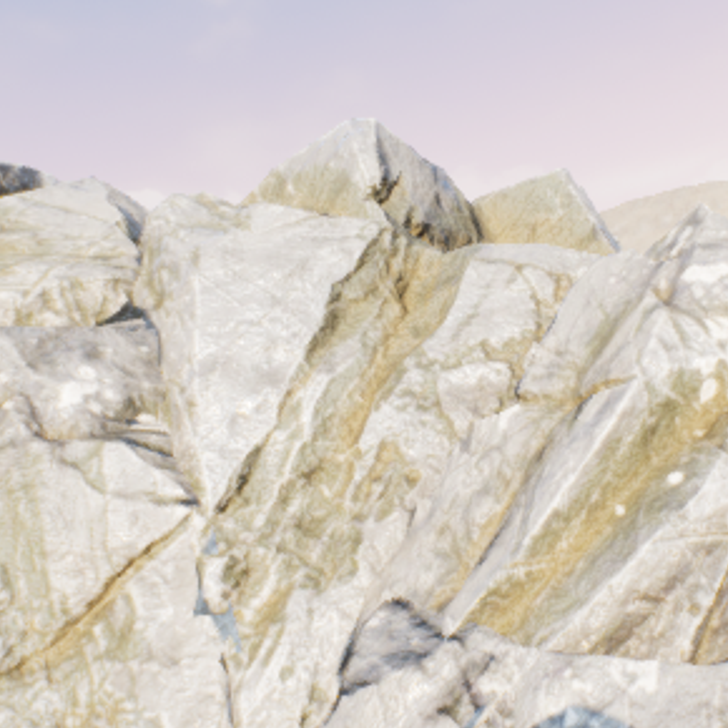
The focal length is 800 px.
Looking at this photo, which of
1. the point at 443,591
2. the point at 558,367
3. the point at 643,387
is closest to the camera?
the point at 643,387

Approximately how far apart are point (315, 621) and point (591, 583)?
555 cm

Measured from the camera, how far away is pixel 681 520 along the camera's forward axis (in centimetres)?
944

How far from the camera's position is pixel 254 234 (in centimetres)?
1866

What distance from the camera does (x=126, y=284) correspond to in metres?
21.0

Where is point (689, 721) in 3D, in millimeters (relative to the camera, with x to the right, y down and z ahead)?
(3216, 3490, 7809)

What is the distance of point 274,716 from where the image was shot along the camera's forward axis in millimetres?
13083

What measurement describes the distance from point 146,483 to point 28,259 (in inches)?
390

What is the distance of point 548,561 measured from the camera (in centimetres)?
1080

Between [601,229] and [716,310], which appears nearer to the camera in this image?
[716,310]

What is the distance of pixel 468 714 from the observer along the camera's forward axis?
9715 millimetres

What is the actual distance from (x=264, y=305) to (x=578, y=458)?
28.5ft

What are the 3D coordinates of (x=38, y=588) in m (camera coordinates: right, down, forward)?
(-5.75, 3.99, 15.66)

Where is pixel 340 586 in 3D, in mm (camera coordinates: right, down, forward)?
(-317, 3714, 14030)

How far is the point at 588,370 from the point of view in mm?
12659

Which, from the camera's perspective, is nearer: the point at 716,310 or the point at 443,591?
the point at 716,310

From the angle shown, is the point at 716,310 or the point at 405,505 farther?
the point at 405,505

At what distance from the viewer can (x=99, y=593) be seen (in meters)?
15.2

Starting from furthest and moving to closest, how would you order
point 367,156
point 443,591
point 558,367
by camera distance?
point 367,156 > point 558,367 > point 443,591

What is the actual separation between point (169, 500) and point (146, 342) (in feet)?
15.3

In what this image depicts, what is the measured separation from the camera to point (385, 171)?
1953 cm

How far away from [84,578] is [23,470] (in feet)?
8.99

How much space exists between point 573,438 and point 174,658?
7.77m
